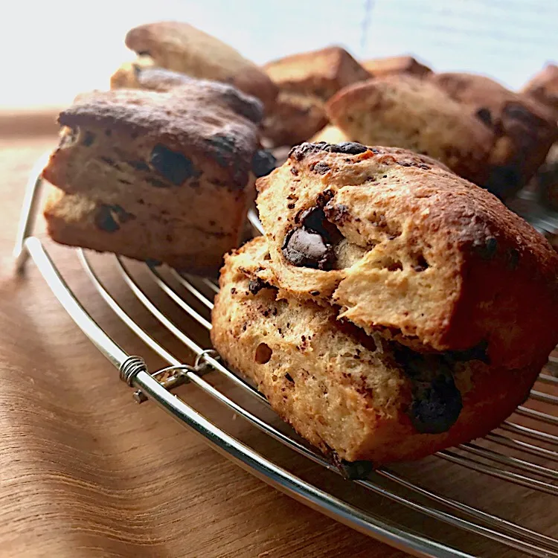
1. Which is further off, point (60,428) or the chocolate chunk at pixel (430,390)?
point (60,428)
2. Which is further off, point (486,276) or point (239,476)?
point (239,476)
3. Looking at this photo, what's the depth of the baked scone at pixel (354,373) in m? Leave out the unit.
0.171
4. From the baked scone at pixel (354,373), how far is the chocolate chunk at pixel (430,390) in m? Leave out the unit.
0.013
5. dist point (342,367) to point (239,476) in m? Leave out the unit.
0.037
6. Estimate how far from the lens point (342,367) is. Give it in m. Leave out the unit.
0.172
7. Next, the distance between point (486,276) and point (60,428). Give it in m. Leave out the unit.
0.092
